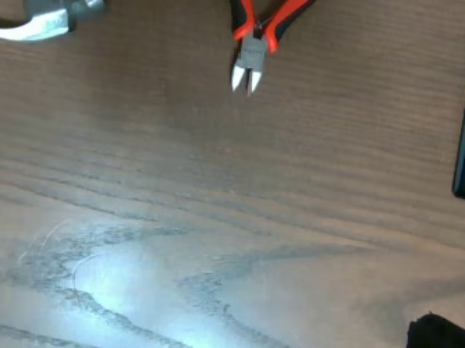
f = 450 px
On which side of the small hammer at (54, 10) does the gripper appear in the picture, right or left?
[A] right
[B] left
A

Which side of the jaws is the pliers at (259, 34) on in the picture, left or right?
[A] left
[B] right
B

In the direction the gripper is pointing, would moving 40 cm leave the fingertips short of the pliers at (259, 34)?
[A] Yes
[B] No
B

